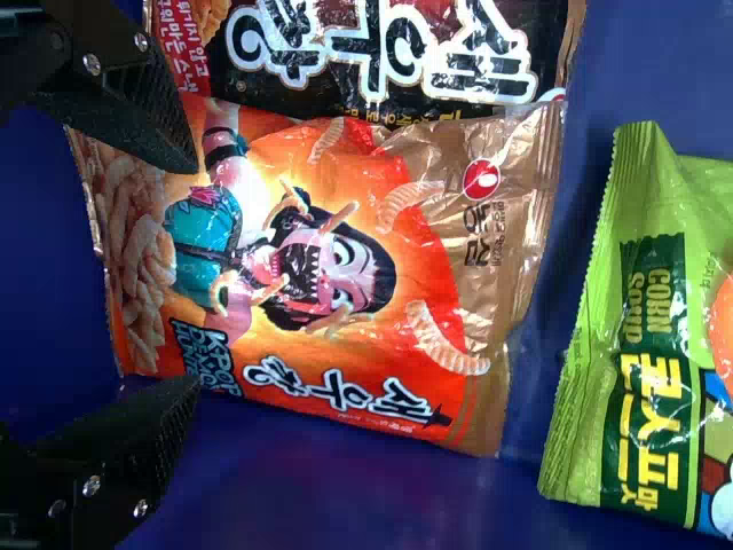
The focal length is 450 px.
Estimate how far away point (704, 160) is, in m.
0.186
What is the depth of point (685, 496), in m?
0.170
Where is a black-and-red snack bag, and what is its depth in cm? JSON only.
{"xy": [389, 52], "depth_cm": 18.2}
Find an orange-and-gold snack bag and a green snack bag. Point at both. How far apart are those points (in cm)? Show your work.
Orange-and-gold snack bag: at (331, 276), depth ≈ 19.0 cm
Green snack bag: at (652, 344), depth ≈ 17.2 cm
Offset across the image ≈ 12.7 cm
Depth offset = 19.0 − 17.2 = 1.8 cm
Total distance = √(offset across the image² + depth offset²) = √(12.7² + 1.8²) = 12.8 cm
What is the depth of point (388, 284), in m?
0.188
